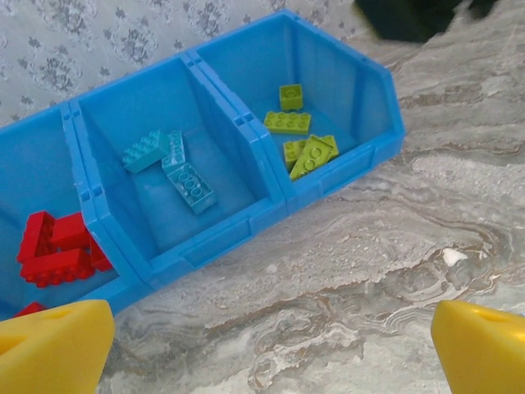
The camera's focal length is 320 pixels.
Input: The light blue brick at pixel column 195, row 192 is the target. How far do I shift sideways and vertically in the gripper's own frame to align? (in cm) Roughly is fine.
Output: 9 left, 9 down
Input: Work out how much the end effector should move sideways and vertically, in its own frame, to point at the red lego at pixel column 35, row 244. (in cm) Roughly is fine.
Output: 26 left, 13 down
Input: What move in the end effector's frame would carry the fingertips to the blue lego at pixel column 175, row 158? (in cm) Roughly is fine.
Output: 12 left, 6 down, 33 forward
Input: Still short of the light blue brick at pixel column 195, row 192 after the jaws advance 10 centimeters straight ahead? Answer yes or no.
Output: yes
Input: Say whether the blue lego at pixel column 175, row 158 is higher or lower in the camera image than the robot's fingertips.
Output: higher
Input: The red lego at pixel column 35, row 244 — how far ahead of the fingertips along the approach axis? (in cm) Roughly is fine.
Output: 23
